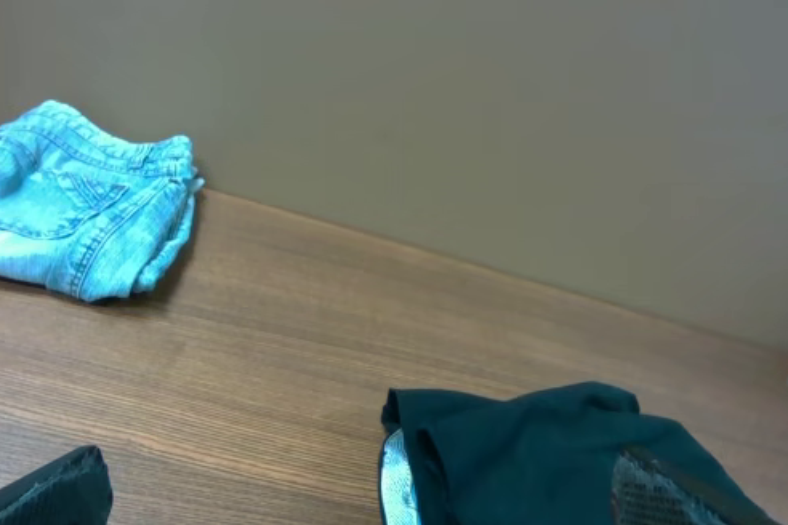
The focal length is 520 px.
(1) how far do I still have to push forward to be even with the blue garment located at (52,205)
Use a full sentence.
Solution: Ignoring sideways offset, the blue garment located at (52,205) is ahead of the fingertips along the tool axis by 33.5 cm.
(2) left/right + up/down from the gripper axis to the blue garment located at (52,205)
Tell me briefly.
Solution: It's 25.5 cm to the left and 5.1 cm down.
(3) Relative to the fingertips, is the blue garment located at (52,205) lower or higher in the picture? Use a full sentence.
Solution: In the picture, the blue garment located at (52,205) appears higher than the fingertips.
